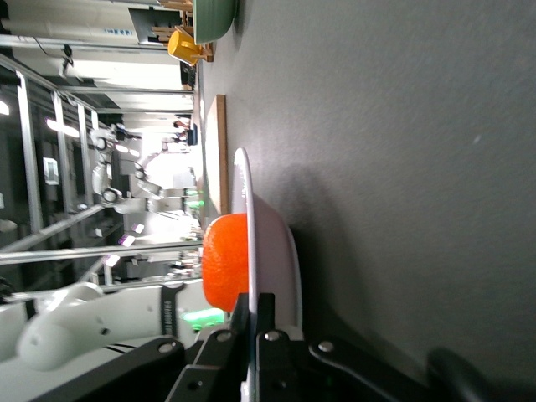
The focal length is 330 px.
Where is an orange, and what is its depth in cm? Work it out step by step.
Pixel: (224, 263)
Endpoints: (224, 215), (224, 310)
Apparent size = 310 - 215 = 95 px
Actual size ≈ 5.9 cm
Distance = focal length * actual size / apparent size = 330 * 5.9 / 95 = 20.5 cm
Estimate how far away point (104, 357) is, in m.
0.64
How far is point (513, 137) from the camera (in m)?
0.07
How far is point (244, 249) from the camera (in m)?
0.19
